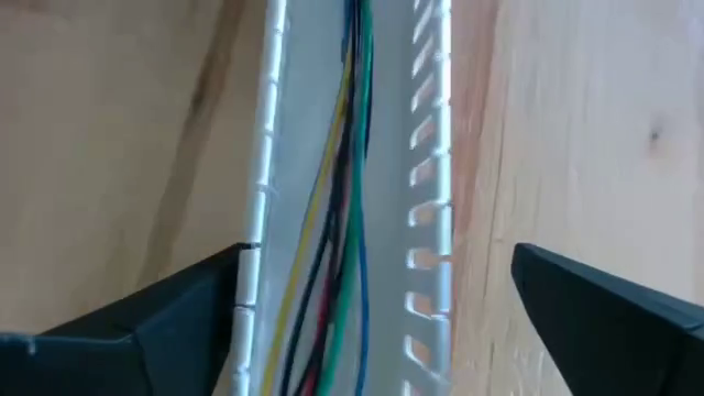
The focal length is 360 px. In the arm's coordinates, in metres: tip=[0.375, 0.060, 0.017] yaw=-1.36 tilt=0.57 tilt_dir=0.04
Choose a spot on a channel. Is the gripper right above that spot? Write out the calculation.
Channel: pixel (433, 209)
Spot straight below the gripper: (373, 261)
Error right in the image ≈ 0.024 m
Error up in the image ≈ 0.020 m
Image right, in the arm's axes = (cos(yaw), sin(yaw)) = (cos(-1.36), sin(-1.36)) = (0.209, -0.978)
Image up, in the arm's axes = (-sin(yaw), cos(yaw)) = (0.978, 0.209)
Move = error right · image right + error up · image up = 0.024 · (0.209, -0.978) + 0.020 · (0.978, 0.209) = (0.025, -0.019) m
New position = tip + move = (0.375, 0.060) + (0.025, -0.019) = (0.400, 0.041) m
Length of the move = √(0.025² + (-0.019)²) = 0.031 m
Lined up (within 0.02 m)? 0.031 ≥ 0.02, so no
